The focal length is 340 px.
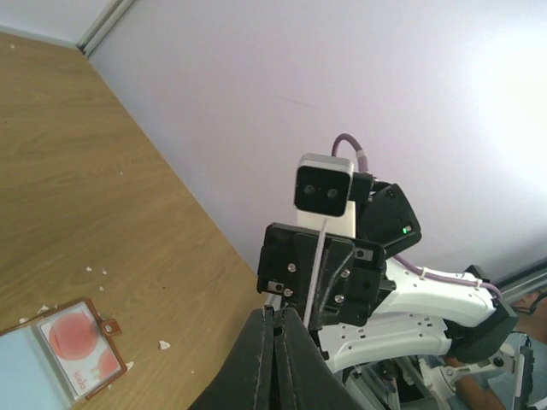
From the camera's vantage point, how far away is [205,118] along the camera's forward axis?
764 millimetres

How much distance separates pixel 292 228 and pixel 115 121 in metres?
0.57

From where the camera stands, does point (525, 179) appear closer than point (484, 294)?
No

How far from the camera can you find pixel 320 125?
28.13 inches

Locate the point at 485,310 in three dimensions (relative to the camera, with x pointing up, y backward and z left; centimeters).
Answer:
(-13.7, -44.6, -28.6)

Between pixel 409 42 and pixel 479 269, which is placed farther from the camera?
pixel 409 42

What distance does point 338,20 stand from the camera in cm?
65.3

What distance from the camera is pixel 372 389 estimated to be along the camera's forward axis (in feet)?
3.16

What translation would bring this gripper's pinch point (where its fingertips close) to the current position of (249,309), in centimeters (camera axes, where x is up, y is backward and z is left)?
(-17.7, -60.5, 4.7)

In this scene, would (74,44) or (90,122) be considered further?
(74,44)

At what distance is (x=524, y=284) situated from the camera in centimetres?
69.8

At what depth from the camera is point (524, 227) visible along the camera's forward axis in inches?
26.96

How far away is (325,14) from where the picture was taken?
65.4 cm

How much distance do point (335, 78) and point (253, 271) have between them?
1.593 feet

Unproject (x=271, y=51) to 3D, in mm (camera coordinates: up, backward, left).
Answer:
(327, -695, 2)

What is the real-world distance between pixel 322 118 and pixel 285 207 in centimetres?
21.7

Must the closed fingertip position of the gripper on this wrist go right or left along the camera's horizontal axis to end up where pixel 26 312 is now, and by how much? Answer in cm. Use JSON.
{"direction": "left", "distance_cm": 26.8}

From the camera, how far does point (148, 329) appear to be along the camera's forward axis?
1.551ft

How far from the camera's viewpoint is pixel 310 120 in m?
0.72

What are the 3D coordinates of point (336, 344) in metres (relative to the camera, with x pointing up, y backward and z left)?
(-0.206, -0.506, -0.097)

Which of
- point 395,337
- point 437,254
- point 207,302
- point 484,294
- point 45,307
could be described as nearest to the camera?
point 45,307

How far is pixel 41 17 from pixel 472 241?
0.98 m

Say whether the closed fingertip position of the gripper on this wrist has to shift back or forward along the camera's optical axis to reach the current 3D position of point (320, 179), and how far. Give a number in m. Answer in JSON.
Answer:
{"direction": "forward", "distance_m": 0.162}

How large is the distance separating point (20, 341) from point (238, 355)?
37.6 centimetres

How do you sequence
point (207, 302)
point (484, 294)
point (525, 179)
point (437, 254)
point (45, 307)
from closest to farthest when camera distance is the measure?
point (45, 307) → point (484, 294) → point (207, 302) → point (525, 179) → point (437, 254)

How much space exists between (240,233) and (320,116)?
13.11 inches

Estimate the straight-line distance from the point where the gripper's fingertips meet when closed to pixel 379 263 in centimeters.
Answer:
20.1
